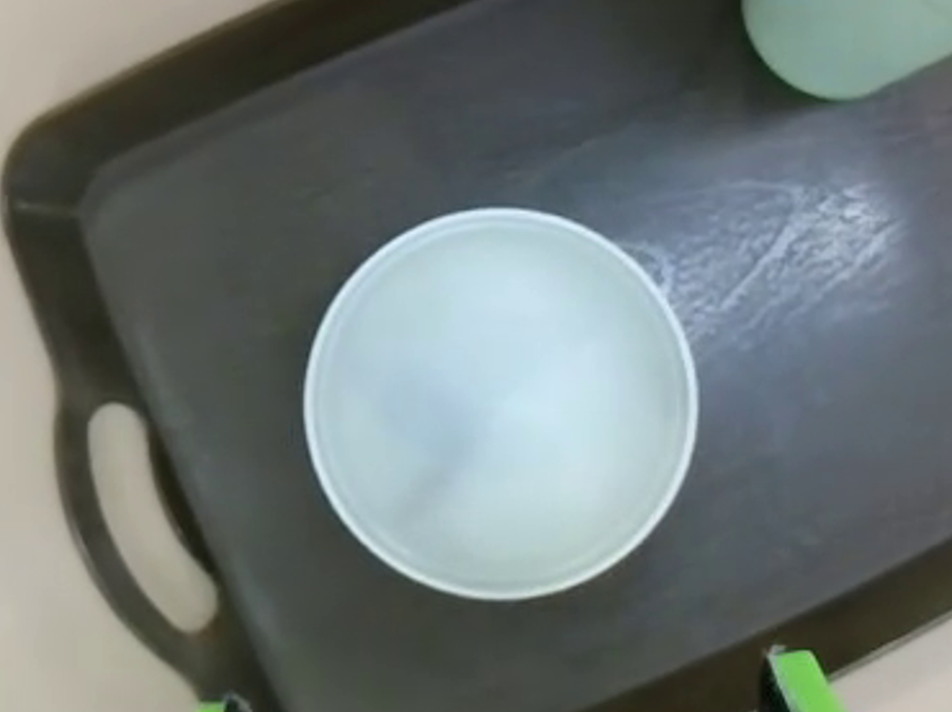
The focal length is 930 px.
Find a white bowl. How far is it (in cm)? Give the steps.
Location: (500, 384)
Opposite edges: (500, 209), (500, 597)
Apparent size = 597 - 209 = 388 px
True size ≈ 12.4 cm
Depth = focal length * true size / apparent size = 930 * 12.4 / 388 = 29.7 cm
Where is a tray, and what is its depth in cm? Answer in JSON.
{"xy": [940, 379], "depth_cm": 33.8}
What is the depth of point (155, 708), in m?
0.316
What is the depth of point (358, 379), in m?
0.296
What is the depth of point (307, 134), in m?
0.315
